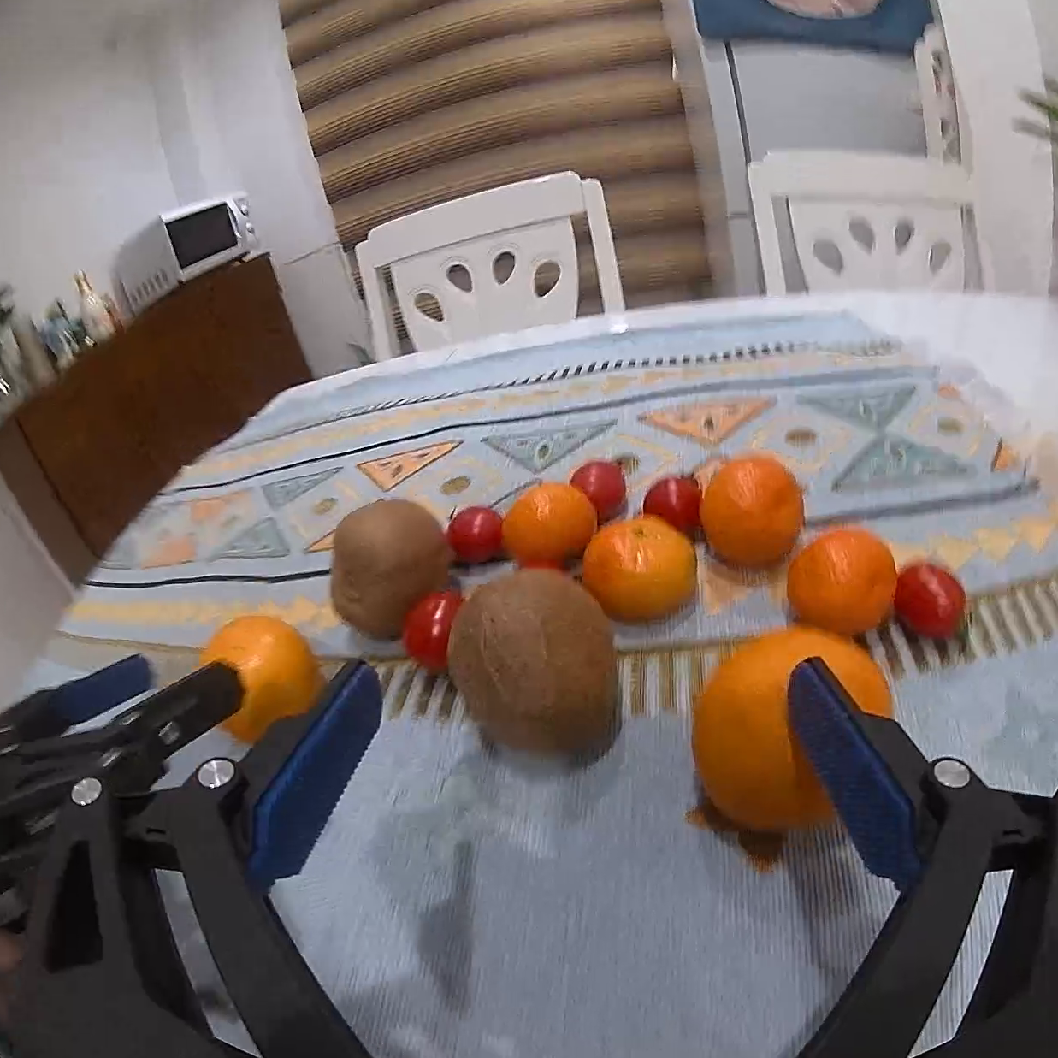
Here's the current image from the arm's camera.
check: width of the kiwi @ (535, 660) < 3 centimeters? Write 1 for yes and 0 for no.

0

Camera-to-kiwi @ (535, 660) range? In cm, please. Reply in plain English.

15.0 centimeters or so.

